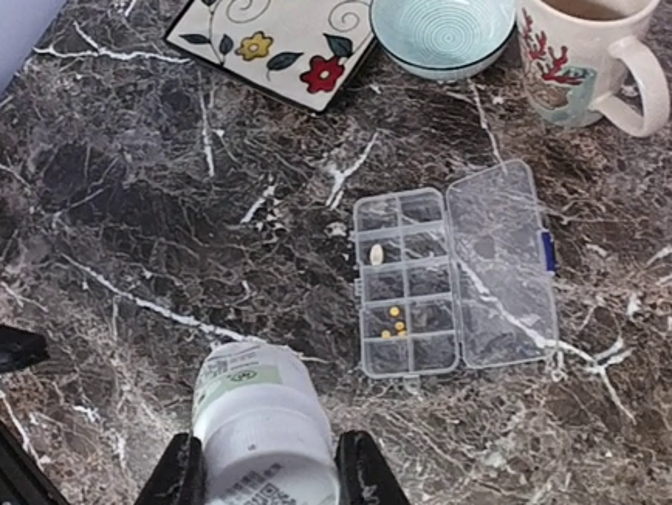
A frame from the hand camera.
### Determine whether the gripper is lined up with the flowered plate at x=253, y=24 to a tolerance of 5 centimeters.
yes

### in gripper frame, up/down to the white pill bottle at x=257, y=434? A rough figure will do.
up by 1 centimeter

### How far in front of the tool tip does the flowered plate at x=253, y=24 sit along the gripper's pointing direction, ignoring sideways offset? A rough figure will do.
approx. 45 centimeters

